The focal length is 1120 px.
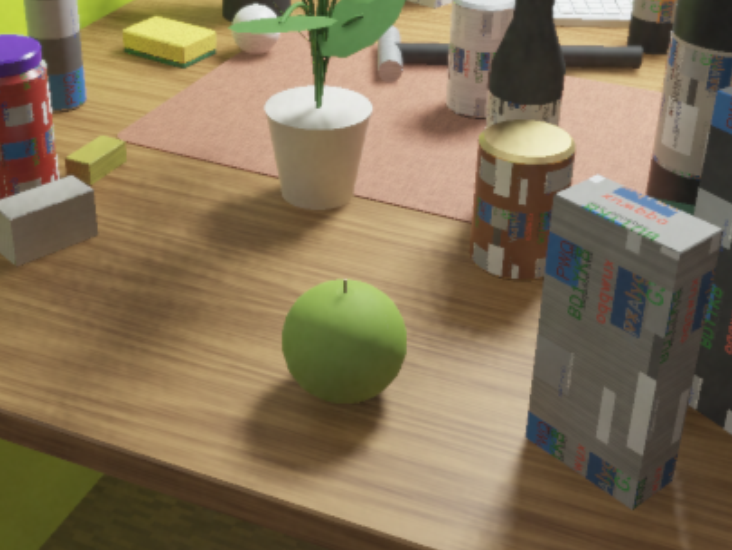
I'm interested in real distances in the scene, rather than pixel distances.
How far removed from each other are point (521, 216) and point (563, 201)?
0.221 meters

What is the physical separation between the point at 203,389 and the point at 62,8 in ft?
1.660

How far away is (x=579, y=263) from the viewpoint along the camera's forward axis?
2.130 feet

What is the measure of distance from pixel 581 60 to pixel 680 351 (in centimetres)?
68.3

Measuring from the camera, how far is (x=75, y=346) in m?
0.806

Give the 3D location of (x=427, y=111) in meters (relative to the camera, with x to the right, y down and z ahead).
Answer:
(0.064, -0.171, 1.166)

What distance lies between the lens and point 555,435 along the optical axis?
2.352 ft

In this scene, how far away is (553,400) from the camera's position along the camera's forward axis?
2.319ft

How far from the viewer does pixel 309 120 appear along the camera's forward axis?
37.04 inches

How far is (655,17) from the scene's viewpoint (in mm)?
1298

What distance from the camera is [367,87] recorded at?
3.987 feet

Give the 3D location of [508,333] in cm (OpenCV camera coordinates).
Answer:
(10.4, 4.2, 83.8)

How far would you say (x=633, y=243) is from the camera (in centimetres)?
61.4
